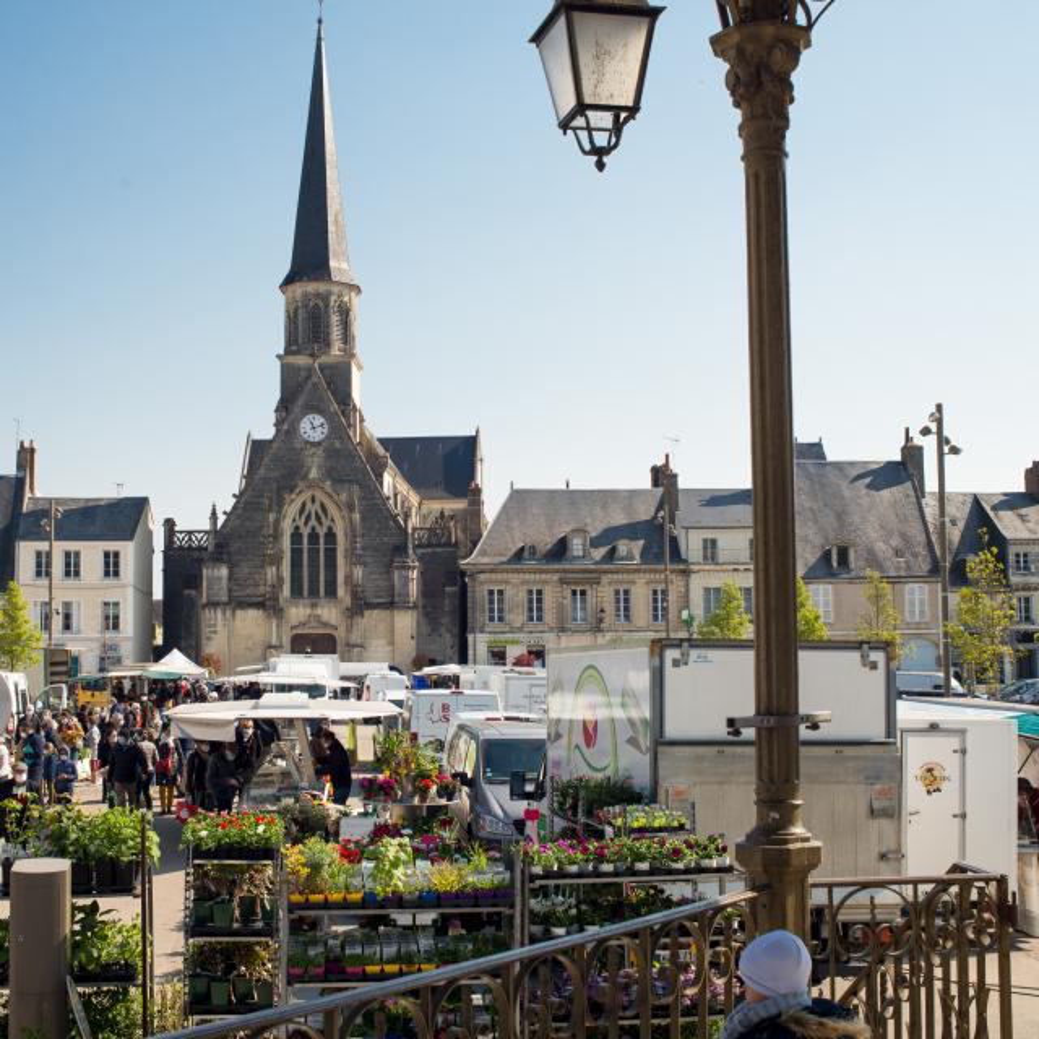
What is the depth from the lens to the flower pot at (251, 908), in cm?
980.5
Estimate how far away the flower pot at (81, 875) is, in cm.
932.0
